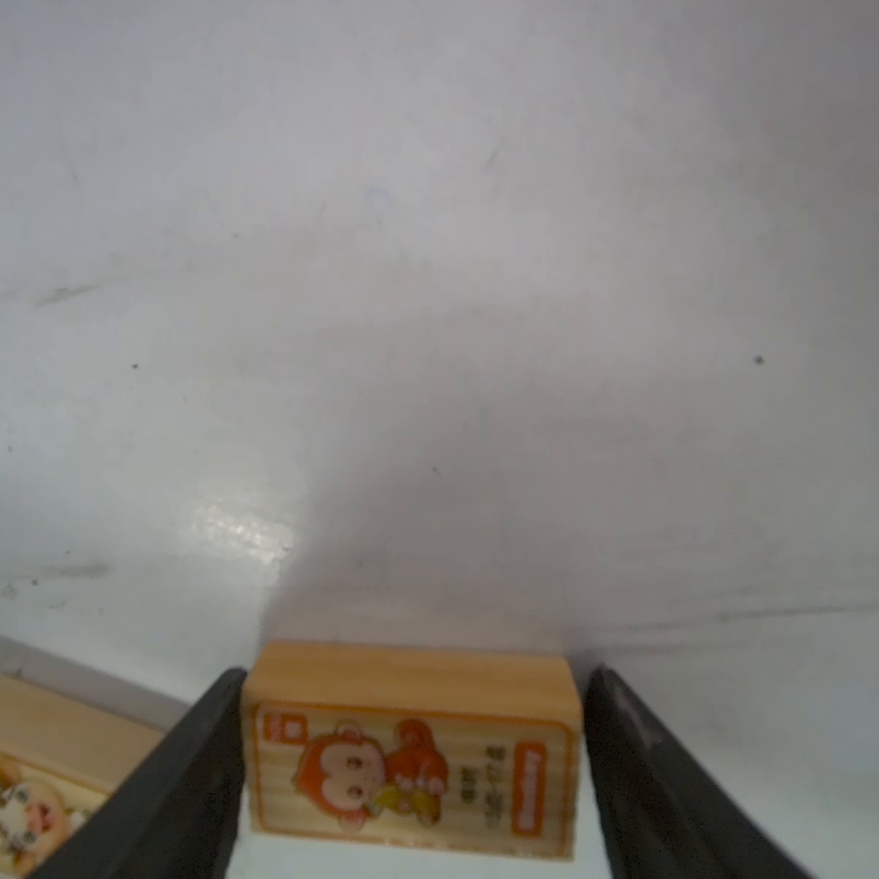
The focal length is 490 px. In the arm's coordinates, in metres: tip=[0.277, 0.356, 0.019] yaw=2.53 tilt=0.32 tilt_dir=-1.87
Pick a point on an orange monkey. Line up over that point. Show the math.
Orange monkey: at (412, 749)
Going straight down, the gripper lands at: (409, 696)
Gap right in the picture ~ 0.001 m
Gap up in the picture ~ -0.002 m
Picture right, in the arm's axes = (cos(yaw), sin(yaw)) = (cos(2.53), sin(2.53)) = (-0.819, 0.574)
Picture up, in the arm's axes = (-sin(yaw), cos(yaw)) = (-0.574, -0.819)
Move = gap right * picture right + gap up * picture up = 0.001 * (-0.819, 0.574) + (-0.002) * (-0.574, -0.819) = (0.000, 0.002) m
Goal = tip + move = (0.277, 0.356) + (0.000, 0.002) = (0.277, 0.358) m
Distance to move = sqrt(0.000**2 + 0.002**2) = 0.002 m
Lined up before moving (within 0.02 m)? 0.002 < 0.02, so yes
